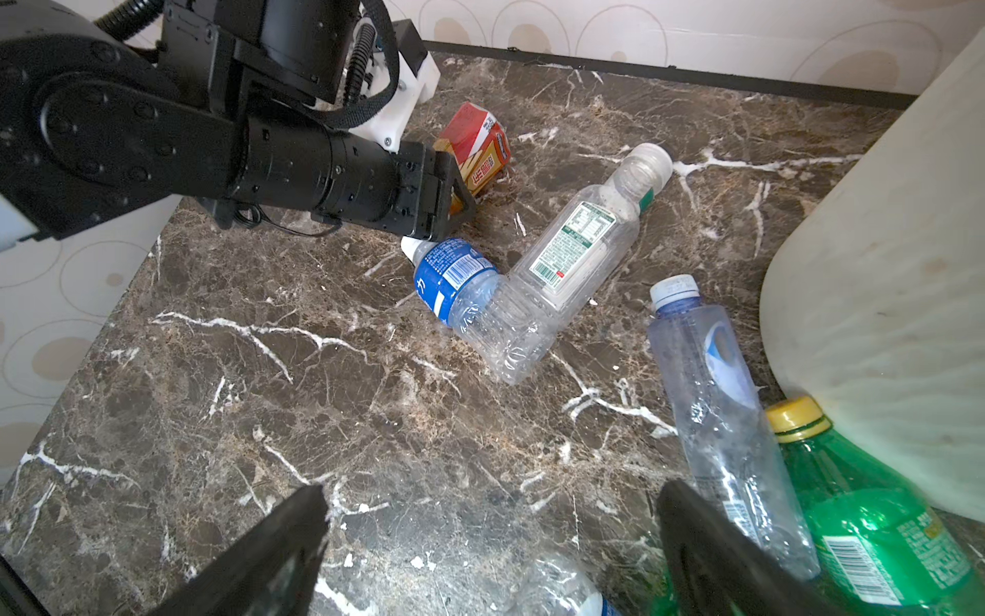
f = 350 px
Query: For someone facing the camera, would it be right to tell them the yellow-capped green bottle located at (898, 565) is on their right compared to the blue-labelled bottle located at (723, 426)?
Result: no
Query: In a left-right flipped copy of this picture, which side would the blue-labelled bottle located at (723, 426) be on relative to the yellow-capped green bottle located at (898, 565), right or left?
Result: right
